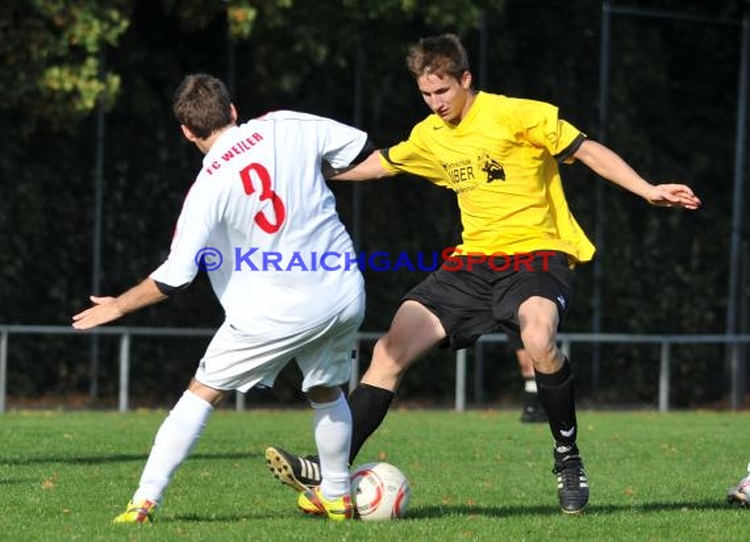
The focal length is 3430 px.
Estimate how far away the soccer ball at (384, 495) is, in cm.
1526.6
